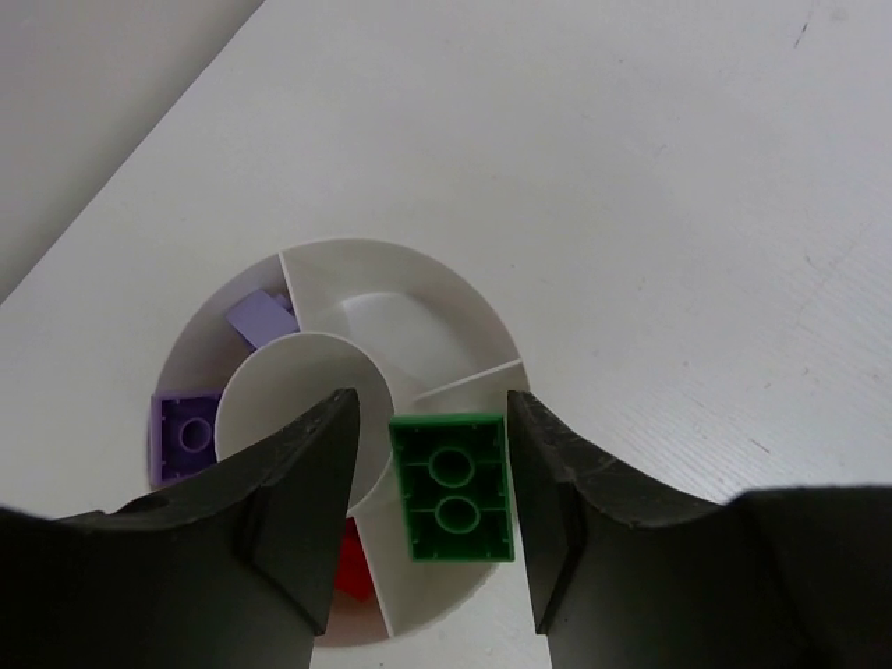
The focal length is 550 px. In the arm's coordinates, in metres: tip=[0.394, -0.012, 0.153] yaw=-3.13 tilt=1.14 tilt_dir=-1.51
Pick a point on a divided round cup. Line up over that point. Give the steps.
Divided round cup: at (406, 318)
Where the gripper would land: (448, 419)
Gap right in the picture ≈ -0.030 m
Gap up in the picture ≈ 0.060 m
Picture right, in the arm's axes = (cos(yaw), sin(yaw)) = (cos(-3.13), sin(-3.13)) = (-1.000, -0.012)
Picture up, in the arm's axes = (-sin(yaw), cos(yaw)) = (0.012, -1.000)
Move = gap right · picture right + gap up · picture up = -0.030 · (-1.000, -0.012) + 0.060 · (0.012, -1.000) = (0.031, -0.060) m
New position = tip + move = (0.394, -0.012) + (0.031, -0.060) = (0.425, -0.072) m
Distance to move = √(0.031² + (-0.060)²) = 0.068 m
Lined up before the move (within 0.02 m)? 0.068 ≥ 0.02, so no
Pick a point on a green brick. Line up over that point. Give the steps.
Green brick: at (449, 488)
Where the gripper would land: (448, 419)
Gap right in the picture ≈ 0.005 m
Gap up in the picture ≈ -0.023 m
Picture right, in the arm's axes = (cos(yaw), sin(yaw)) = (cos(-3.13), sin(-3.13)) = (-1.000, -0.012)
Picture up, in the arm's axes = (-sin(yaw), cos(yaw)) = (0.012, -1.000)
Move = gap right · picture right + gap up · picture up = 0.005 · (-1.000, -0.012) + (-0.023) · (0.012, -1.000) = (-0.005, 0.023) m
New position = tip + move = (0.394, -0.012) + (-0.005, 0.023) = (0.389, 0.011) m
Distance to move = √((-0.005)² + 0.023²) = 0.024 m
Lined up before the move (within 0.02 m)? 0.024 ≥ 0.02, so no
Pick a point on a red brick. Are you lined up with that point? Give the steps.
Red brick: at (356, 565)
Where the gripper would land: (448, 419)
Gap right in the picture ≈ -0.038 m
Gap up in the picture ≈ -0.052 m
Picture right, in the arm's axes = (cos(yaw), sin(yaw)) = (cos(-3.13), sin(-3.13)) = (-1.000, -0.012)
Picture up, in the arm's axes = (-sin(yaw), cos(yaw)) = (0.012, -1.000)
Move = gap right · picture right + gap up · picture up = -0.038 · (-1.000, -0.012) + (-0.052) · (0.012, -1.000) = (0.037, 0.052) m
New position = tip + move = (0.394, -0.012) + (0.037, 0.052) = (0.431, 0.040) m
Distance to move = √(0.037² + 0.052²) = 0.064 m
Lined up (within 0.02 m)? 0.064 ≥ 0.02, so no
